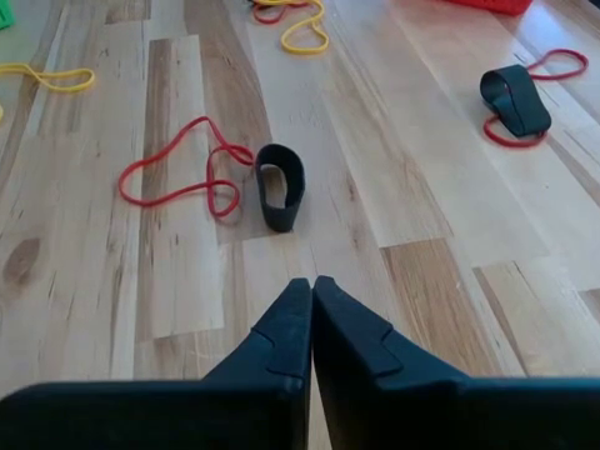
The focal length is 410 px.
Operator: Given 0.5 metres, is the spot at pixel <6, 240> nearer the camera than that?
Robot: Yep
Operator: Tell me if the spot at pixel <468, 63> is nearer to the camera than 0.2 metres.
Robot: Nope
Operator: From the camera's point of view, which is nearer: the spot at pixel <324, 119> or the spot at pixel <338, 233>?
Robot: The spot at pixel <338, 233>
